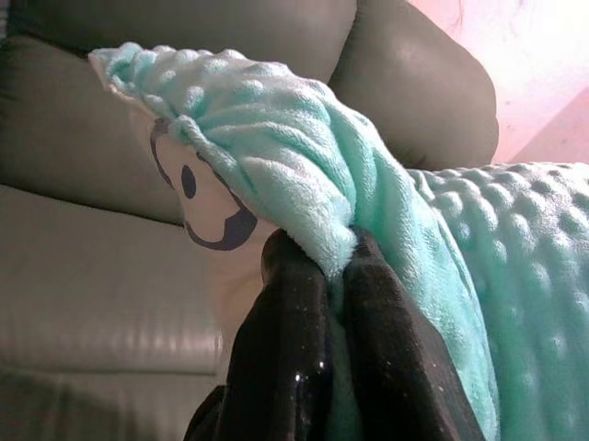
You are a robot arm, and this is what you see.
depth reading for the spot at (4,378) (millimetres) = 395
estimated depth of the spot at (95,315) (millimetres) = 496
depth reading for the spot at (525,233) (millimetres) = 139
